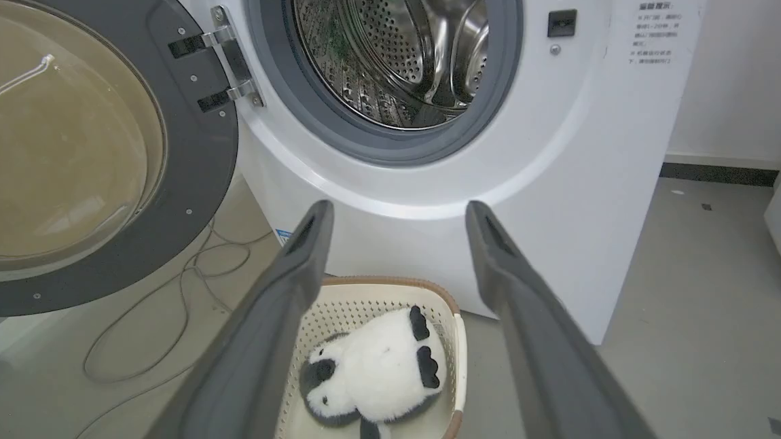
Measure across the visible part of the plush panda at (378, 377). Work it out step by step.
True size ≈ 21.0 cm
Endpoints: (307, 408), (443, 351)
Apparent size = √((443 - 307)² + (408 - 351)²) = 147 px
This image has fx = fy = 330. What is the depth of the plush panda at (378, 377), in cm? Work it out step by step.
Depth = focal length · true size / apparent size = 330 · 21.0 / 147 = 47.1 cm
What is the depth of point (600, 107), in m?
0.299
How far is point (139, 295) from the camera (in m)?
0.824
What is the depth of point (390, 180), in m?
0.490
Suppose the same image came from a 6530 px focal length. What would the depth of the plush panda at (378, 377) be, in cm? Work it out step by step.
Depth = focal length · true size / apparent size = 6530 · 21.0 / 147 = 932.9 cm
